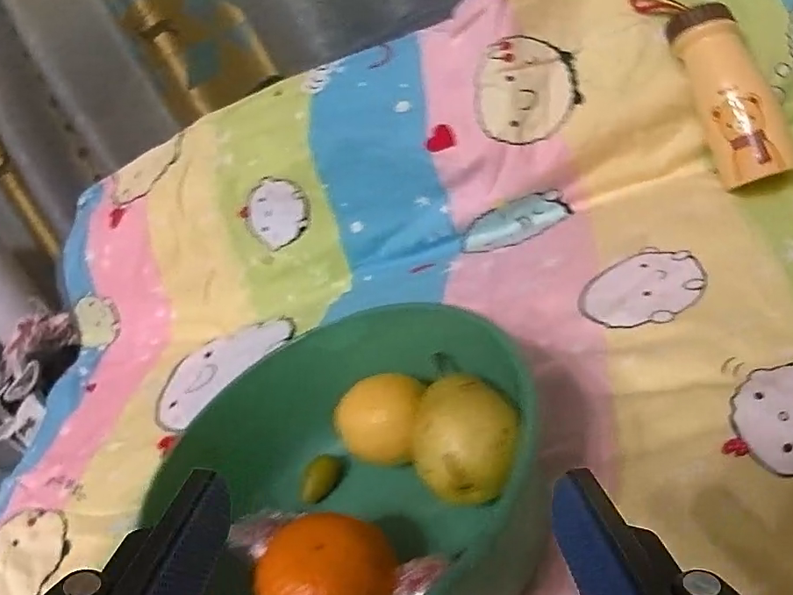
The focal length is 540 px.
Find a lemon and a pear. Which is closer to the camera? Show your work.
Lemon: at (381, 416), depth ≈ 28.6 cm
Pear: at (468, 436), depth ≈ 23.7 cm
Depths: 23.7 < 28.6
Closer to the camera: pear
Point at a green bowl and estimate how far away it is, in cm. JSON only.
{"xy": [486, 348], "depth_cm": 25.1}
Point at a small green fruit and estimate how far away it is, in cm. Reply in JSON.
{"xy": [324, 477], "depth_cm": 31.4}
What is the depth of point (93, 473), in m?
0.468
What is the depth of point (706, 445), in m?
0.214
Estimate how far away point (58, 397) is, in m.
0.617
